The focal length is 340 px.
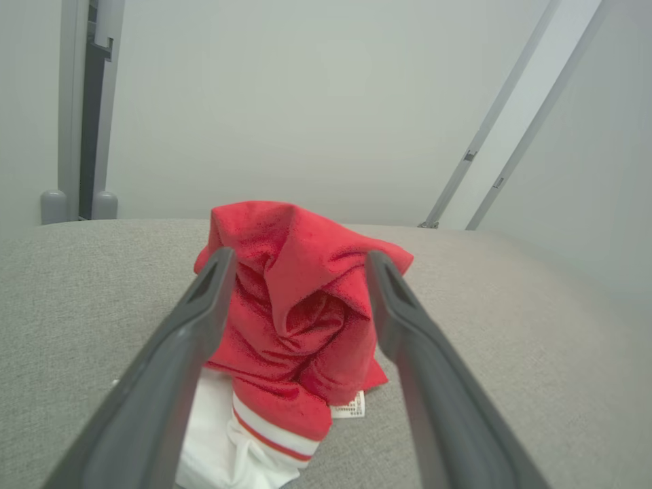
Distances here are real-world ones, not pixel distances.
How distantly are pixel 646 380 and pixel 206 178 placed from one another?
74.6 centimetres

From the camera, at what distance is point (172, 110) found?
0.565m

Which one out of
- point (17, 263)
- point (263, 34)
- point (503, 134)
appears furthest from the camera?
point (503, 134)

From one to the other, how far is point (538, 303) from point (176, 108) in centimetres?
65.5

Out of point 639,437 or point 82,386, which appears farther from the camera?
point 639,437

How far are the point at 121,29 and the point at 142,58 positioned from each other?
0.151 ft

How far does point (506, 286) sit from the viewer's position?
492 mm

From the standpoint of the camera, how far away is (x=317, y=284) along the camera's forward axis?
148 mm

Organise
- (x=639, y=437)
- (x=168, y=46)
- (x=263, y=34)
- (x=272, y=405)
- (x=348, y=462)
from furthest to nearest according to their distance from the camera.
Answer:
(x=263, y=34)
(x=168, y=46)
(x=639, y=437)
(x=348, y=462)
(x=272, y=405)

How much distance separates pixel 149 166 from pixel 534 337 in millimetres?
652

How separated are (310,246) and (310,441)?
0.103m

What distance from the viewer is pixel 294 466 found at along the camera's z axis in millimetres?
169

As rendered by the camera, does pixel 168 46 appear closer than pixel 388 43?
Yes

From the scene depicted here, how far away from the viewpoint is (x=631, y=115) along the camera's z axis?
79.0 centimetres

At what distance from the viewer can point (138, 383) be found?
0.059m

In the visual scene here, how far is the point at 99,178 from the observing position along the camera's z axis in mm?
555

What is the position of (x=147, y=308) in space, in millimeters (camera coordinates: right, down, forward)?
(-140, 50, 251)

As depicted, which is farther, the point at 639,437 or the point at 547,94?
the point at 547,94

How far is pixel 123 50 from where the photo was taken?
47.7cm

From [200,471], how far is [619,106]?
3.611ft

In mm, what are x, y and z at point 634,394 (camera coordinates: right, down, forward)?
(330, 161, 361)

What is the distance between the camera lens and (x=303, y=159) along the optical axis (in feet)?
2.592

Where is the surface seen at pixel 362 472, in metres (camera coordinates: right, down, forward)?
(0.021, 0.132, 0.192)
